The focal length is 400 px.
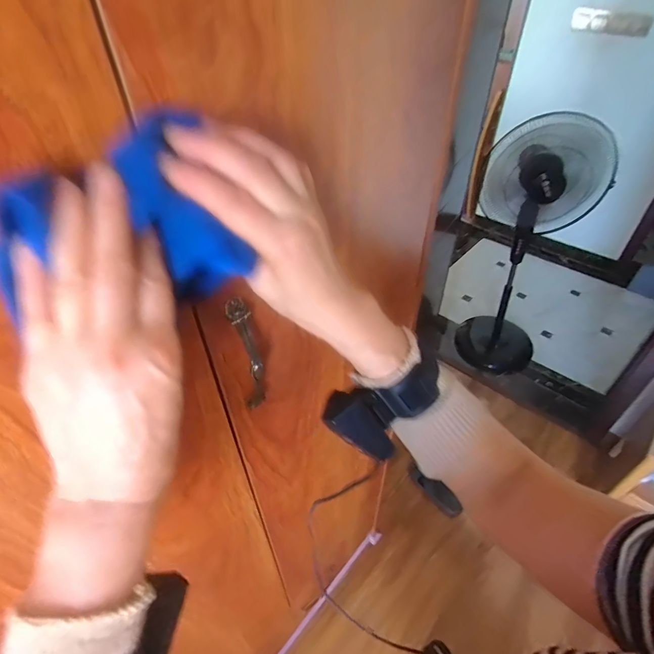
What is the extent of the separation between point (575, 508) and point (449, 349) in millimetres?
1863

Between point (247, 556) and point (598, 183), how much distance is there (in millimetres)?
1352

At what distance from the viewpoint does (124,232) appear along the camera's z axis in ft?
0.68

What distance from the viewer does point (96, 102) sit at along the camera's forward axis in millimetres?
194

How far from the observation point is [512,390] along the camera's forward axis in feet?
6.04

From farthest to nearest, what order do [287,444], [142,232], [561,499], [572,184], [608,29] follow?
1. [608,29]
2. [572,184]
3. [287,444]
4. [561,499]
5. [142,232]

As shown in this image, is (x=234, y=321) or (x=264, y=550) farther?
(x=264, y=550)

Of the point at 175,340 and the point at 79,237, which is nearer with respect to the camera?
the point at 79,237

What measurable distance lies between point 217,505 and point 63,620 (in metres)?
0.30

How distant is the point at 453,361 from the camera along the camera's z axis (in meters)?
2.03

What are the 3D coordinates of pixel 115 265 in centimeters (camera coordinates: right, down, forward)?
(-10.8, -3.1, 20.2)

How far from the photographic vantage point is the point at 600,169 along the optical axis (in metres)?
1.16

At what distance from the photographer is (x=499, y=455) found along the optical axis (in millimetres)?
325

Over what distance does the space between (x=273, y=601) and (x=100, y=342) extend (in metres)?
0.85

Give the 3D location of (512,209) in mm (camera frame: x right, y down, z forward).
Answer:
(666, -422, 1428)

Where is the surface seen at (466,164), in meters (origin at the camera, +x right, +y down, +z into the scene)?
(0.527, -0.614, 1.502)

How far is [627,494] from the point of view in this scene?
122.4 centimetres

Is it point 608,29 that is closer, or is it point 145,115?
point 145,115

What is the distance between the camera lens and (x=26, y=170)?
7.28 inches

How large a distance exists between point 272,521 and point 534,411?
1562 millimetres

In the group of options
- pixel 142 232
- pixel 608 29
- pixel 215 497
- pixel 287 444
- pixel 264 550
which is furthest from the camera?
pixel 608 29

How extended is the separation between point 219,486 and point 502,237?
2668mm

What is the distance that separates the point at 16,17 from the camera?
161mm
